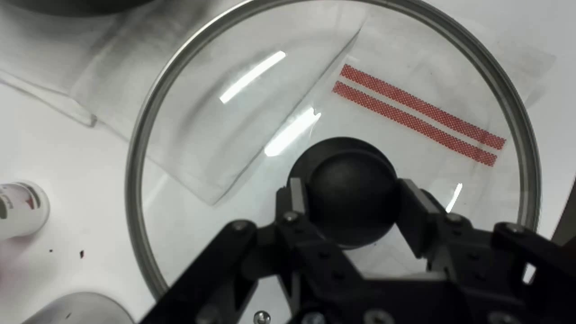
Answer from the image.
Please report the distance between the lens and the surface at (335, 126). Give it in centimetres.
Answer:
Its depth is about 27.0 cm.
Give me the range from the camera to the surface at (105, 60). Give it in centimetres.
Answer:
26.2 cm or so.
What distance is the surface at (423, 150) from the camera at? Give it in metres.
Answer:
I'd say 0.271 m.
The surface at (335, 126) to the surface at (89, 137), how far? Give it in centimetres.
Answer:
Somewhere around 20.1 cm.
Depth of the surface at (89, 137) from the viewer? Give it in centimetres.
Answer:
It's roughly 27.0 cm from the lens.
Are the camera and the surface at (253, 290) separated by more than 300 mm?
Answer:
no
